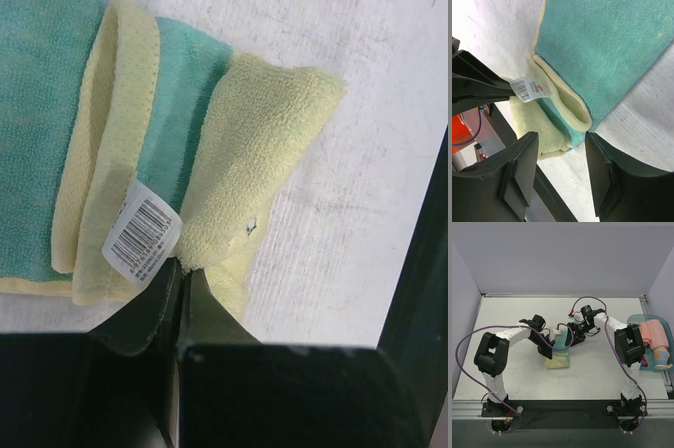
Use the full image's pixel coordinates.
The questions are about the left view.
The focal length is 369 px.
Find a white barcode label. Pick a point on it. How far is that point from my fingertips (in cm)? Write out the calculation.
Where the fingertips would meet: pixel (183, 270), depth: about 14.9 cm
White barcode label: pixel (142, 233), depth: about 13.1 cm
Ahead = object depth - fingertip depth = 13.1 - 14.9 = -1.8 cm
Right of the fingertips: about -1.4 cm
Down from the fingertips: about -1.5 cm
Distance = sqrt(ahead^2 + right^2 + down^2) = sqrt((-1.8)^2 + (-1.4)^2 + (-1.5)^2) = 2.7 cm
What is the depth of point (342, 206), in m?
0.240
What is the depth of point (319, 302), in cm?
25.1
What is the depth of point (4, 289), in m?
0.151
